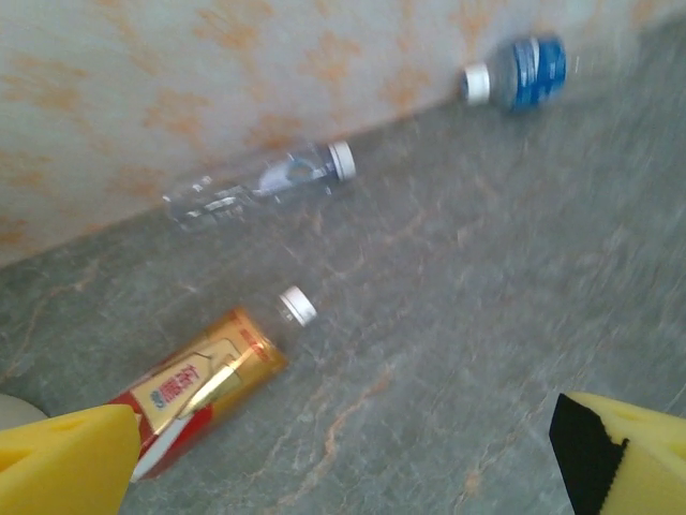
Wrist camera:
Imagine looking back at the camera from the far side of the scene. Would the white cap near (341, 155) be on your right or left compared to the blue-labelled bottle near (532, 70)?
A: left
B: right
B
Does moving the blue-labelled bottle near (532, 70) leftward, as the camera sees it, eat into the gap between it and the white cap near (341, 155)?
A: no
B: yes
B
